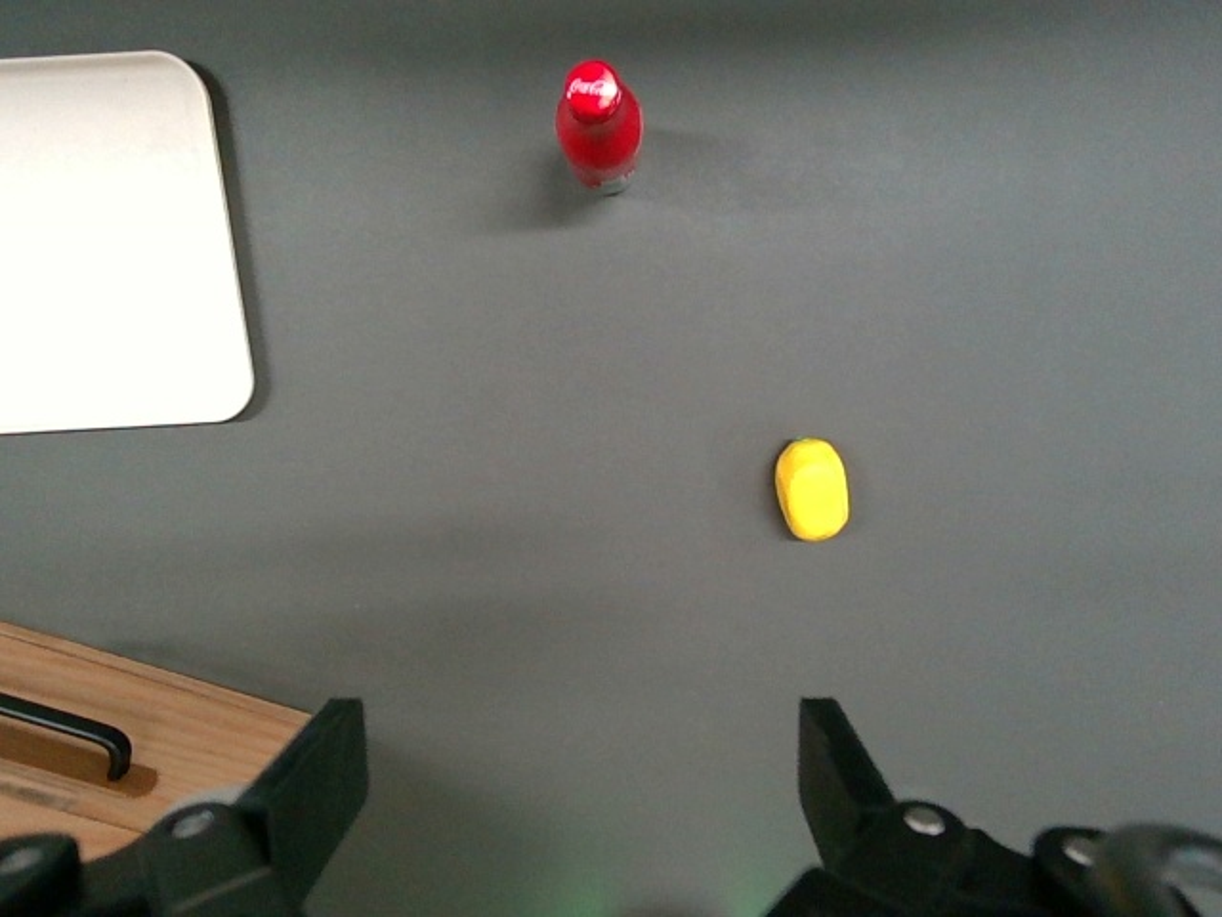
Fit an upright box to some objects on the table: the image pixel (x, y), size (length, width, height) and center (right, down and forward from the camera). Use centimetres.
- red bottle: [598, 121]; [4.7, 4.7, 17.6]; [-0.6, -18.9, 45.2] cm
- yellow oval object: [810, 476]; [7.6, 5.1, 3.6]; [15.4, 2.3, 57.1] cm

